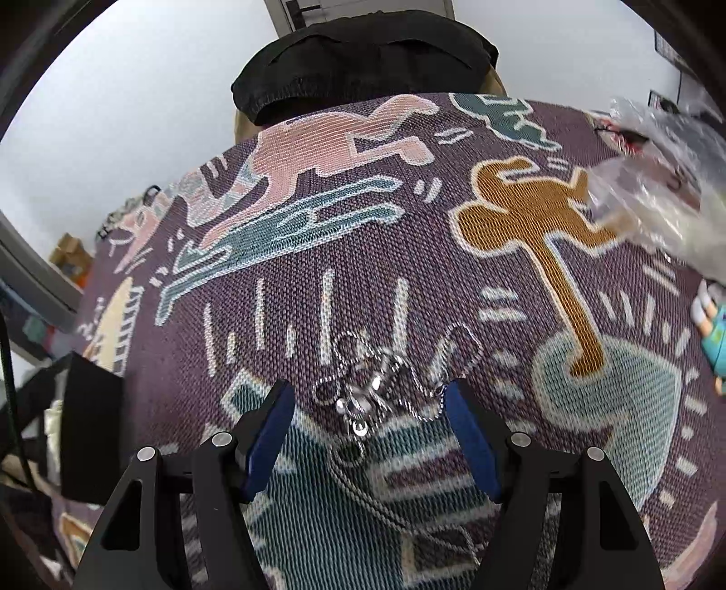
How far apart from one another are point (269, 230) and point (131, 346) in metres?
0.168

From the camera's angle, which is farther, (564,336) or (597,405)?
(564,336)

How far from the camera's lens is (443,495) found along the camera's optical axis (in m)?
0.097

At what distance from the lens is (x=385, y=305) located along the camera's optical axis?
0.493ft

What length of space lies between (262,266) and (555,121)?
35.6cm

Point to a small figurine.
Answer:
(713, 327)

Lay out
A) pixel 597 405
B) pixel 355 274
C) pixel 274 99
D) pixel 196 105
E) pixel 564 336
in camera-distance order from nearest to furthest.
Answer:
pixel 597 405
pixel 564 336
pixel 355 274
pixel 274 99
pixel 196 105

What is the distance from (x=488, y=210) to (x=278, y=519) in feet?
0.728

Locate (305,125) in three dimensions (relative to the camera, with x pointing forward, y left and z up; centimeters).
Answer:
(24.5, 6.7, 19.9)

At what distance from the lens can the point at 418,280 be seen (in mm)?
154

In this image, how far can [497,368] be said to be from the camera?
12.1 cm

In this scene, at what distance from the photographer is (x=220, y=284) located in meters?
0.190

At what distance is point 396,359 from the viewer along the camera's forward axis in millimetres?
134

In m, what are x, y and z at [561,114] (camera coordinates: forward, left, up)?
(0.218, -0.244, 0.249)

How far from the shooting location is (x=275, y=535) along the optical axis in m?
0.098

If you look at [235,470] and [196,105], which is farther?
[196,105]

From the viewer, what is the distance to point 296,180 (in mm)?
241

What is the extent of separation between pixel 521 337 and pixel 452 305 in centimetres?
4.0

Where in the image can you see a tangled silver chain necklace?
[377,390]
